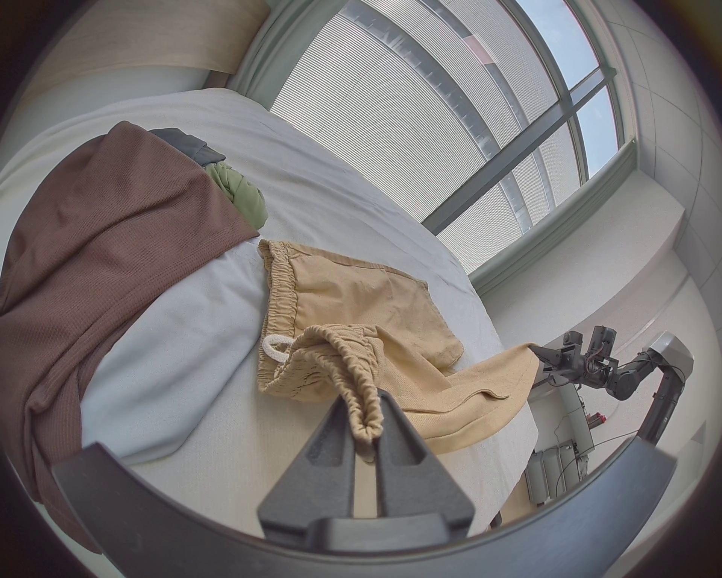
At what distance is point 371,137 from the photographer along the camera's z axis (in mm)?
976

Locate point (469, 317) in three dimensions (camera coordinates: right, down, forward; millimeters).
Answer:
(465, 114, 761)

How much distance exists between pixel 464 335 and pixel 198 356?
0.66 metres

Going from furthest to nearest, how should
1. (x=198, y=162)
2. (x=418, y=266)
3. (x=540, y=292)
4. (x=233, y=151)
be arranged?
(x=540, y=292) > (x=418, y=266) > (x=233, y=151) > (x=198, y=162)

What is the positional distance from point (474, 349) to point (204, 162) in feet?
2.64

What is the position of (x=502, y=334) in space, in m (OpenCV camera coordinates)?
(1.424, 0.443, 1.666)

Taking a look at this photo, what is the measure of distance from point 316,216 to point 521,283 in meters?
2.16

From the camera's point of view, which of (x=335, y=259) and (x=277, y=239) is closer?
(x=277, y=239)

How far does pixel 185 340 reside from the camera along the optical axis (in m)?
0.12

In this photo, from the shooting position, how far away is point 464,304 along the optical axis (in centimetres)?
81.2

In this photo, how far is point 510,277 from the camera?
171.0 cm

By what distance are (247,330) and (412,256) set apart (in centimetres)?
59.1

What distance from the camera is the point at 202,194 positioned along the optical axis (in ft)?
0.55

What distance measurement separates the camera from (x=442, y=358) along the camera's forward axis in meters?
0.35

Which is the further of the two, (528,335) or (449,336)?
(528,335)

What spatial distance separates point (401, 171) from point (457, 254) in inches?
35.02

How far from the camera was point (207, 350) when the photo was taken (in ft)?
0.43

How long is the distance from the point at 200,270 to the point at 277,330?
0.301ft

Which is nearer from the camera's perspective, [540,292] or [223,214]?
[223,214]

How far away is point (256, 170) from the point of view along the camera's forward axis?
1.097 feet

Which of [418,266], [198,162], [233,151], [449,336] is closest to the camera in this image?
[198,162]

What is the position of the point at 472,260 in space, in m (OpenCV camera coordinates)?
(1.063, -0.278, 1.689)

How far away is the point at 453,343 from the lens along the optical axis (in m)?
0.44
